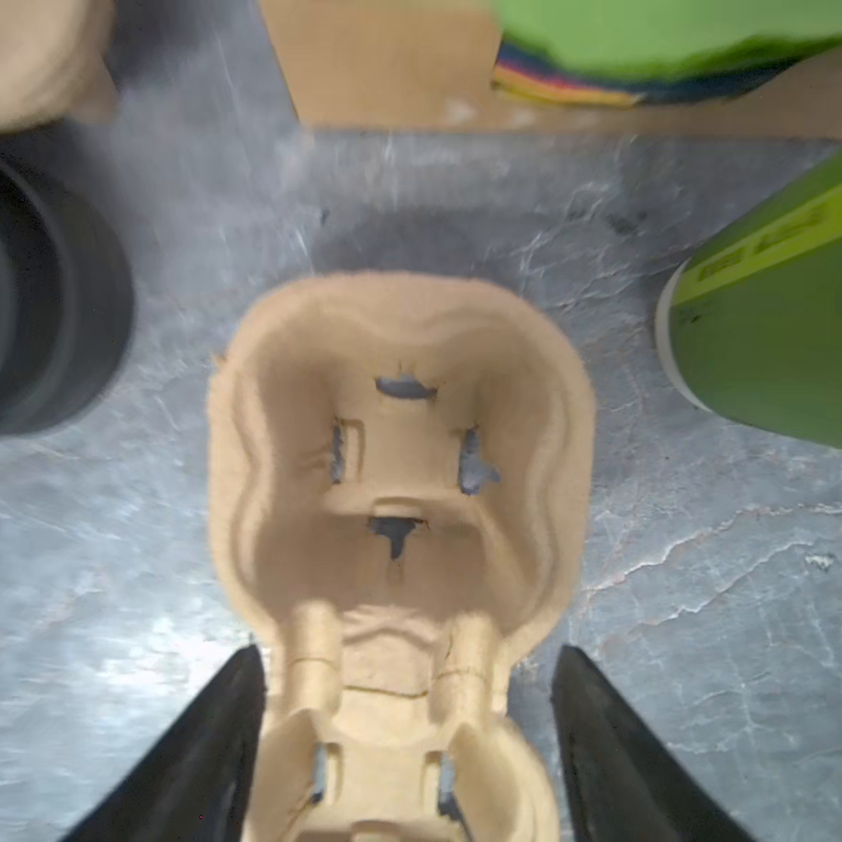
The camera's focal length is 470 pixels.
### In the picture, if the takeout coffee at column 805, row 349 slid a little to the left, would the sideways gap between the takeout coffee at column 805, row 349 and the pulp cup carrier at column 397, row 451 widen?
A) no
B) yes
A

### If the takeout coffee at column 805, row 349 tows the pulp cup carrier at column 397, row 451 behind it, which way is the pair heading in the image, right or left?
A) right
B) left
A

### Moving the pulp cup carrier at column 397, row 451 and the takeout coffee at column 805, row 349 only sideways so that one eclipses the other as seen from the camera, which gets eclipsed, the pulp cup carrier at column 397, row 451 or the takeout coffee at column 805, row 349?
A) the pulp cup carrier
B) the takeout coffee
A

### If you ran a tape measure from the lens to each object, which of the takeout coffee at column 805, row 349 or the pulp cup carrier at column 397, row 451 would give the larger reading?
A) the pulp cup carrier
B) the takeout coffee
A

